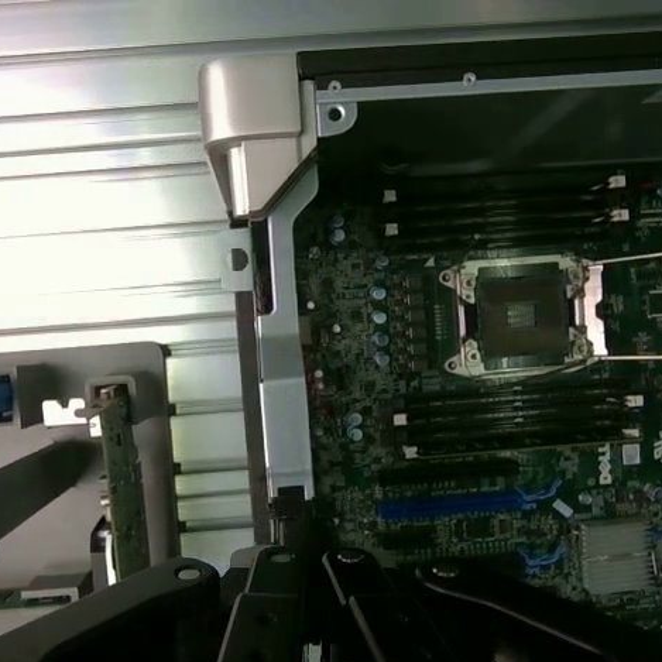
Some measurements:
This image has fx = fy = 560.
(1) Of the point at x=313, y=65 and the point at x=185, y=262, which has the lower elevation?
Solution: point at x=185, y=262
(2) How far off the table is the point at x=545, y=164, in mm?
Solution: 26
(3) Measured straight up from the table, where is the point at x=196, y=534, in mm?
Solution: 0
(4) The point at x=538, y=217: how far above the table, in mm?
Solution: 19
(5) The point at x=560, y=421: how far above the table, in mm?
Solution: 19
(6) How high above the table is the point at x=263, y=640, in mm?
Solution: 295
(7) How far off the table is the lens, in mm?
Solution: 371
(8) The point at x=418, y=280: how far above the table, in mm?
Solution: 24
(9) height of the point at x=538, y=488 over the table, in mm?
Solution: 18
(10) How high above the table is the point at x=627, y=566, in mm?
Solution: 19
